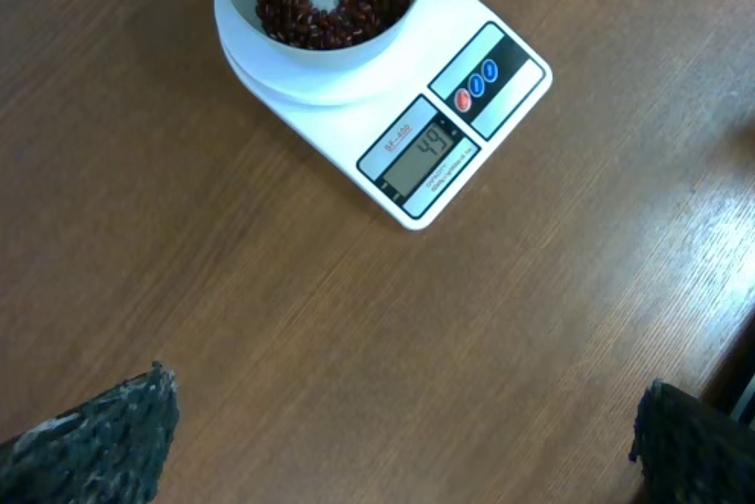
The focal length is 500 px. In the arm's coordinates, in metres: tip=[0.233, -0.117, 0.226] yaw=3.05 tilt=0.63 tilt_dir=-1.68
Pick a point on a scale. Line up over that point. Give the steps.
Scale: pixel (405, 118)
Spot straight below the gripper: (407, 343)
Offset right in the picture ≈ -0.004 m
Offset up in the picture ≈ 0.148 m
Picture right, in the arm's axes = (cos(yaw), sin(yaw)) = (cos(3.05), sin(3.05)) = (-0.996, 0.091)
Picture up, in the arm's axes = (-sin(yaw), cos(yaw)) = (-0.091, -0.996)
Move = offset right × picture right + offset up × picture up = -0.004 × (-0.996, 0.091) + 0.148 × (-0.091, -0.996) = (-0.009, -0.148) m
Goal = tip + move = (0.233, -0.117) + (-0.009, -0.148) = (0.224, -0.265) m
Distance to move = √((-0.009)² + (-0.148)²) = 0.148 m
Lined up to begin with (within 0.02 m)? 0.148 ≥ 0.02, so no
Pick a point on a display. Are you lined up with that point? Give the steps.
Display: pixel (433, 145)
Spot straight below the gripper: (407, 343)
Offset right in the picture ≈ 0.015 m
Offset up in the picture ≈ 0.131 m
Picture right, in the arm's axes = (cos(yaw), sin(yaw)) = (cos(3.05), sin(3.05)) = (-0.996, 0.091)
Picture up, in the arm's axes = (-sin(yaw), cos(yaw)) = (-0.091, -0.996)
Move = offset right × picture right + offset up × picture up = 0.015 × (-0.996, 0.091) + 0.131 × (-0.091, -0.996) = (-0.027, -0.129) m
Goal = tip + move = (0.233, -0.117) + (-0.027, -0.129) = (0.206, -0.246) m
Distance to move = √((-0.027)² + (-0.129)²) = 0.132 m
Lined up (within 0.02 m)? 0.132 ≥ 0.02, so no
